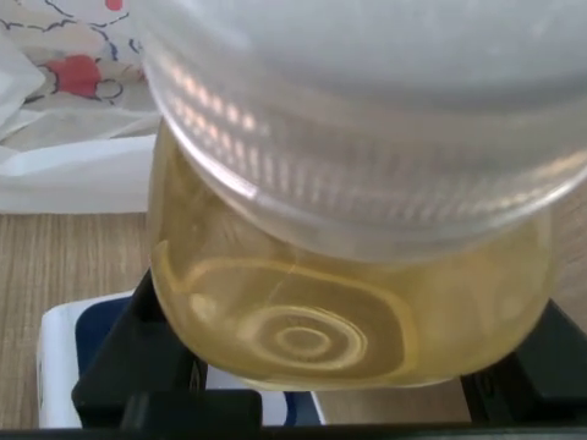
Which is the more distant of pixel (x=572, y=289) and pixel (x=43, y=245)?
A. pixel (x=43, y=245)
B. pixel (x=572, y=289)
B. pixel (x=572, y=289)
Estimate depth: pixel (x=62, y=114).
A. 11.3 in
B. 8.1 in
A. 11.3 in
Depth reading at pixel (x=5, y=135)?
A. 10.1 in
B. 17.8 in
A. 10.1 in
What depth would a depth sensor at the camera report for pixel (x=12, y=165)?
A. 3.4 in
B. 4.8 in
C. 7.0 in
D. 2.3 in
C. 7.0 in
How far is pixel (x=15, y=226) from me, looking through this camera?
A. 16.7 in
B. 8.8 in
B. 8.8 in
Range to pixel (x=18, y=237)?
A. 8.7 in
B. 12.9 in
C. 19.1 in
A. 8.7 in
